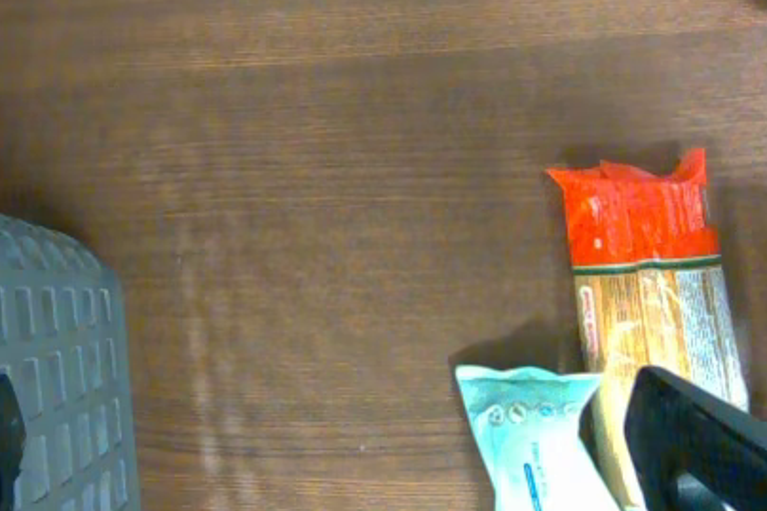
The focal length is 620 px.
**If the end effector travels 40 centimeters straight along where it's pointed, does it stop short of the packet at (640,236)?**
No

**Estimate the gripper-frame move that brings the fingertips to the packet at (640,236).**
Right: 7.0 inches, then down: 4.2 inches, then forward: 9.2 inches

